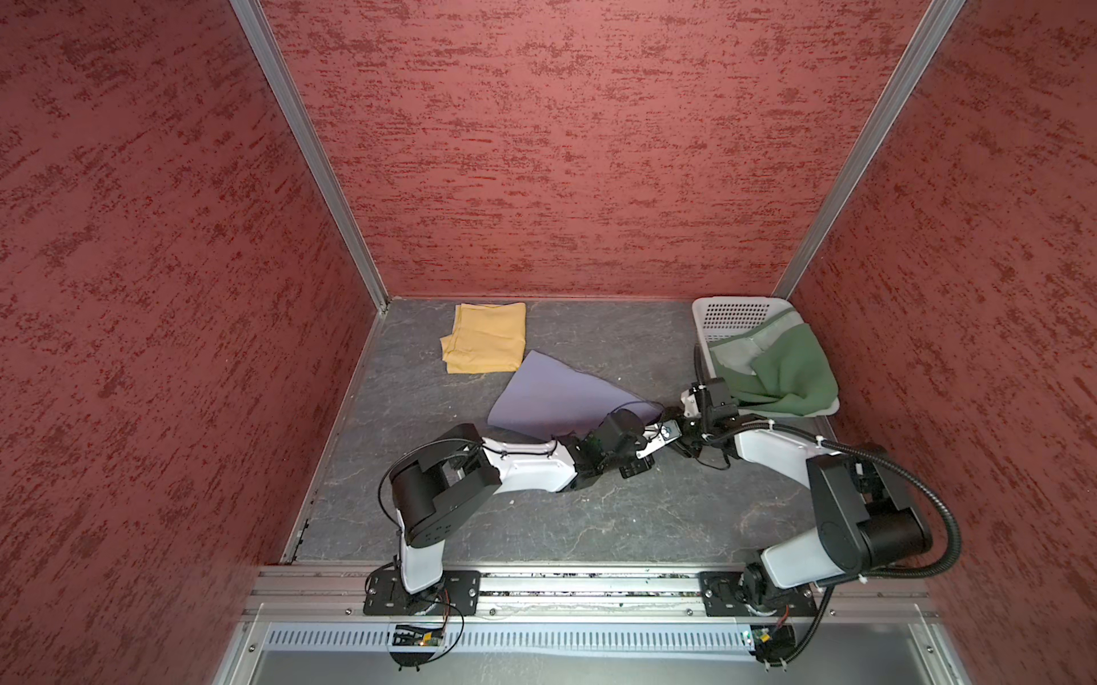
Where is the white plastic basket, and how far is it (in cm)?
(714, 318), 114.4 cm
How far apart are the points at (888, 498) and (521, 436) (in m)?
0.668
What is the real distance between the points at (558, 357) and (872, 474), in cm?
72.9
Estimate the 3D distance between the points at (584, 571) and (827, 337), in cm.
83.3
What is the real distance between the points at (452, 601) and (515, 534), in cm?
15.5
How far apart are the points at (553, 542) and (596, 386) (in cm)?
37.3
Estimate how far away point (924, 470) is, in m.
0.775
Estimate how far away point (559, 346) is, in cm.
114.3
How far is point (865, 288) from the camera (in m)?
0.933
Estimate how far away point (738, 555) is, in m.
0.805
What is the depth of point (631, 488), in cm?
88.6
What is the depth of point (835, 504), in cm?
45.9
